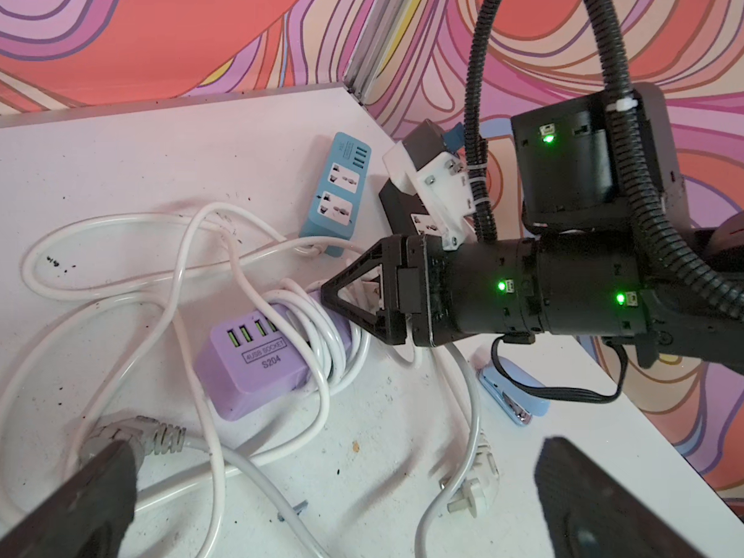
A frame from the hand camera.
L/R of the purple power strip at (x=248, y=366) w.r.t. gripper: left
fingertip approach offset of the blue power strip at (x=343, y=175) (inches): 15.4
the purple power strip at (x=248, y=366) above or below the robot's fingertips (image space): above
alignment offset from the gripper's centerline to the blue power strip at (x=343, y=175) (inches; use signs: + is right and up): [0.4, -3.0]
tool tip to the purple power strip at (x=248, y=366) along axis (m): 0.138
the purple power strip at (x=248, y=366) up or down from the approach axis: down
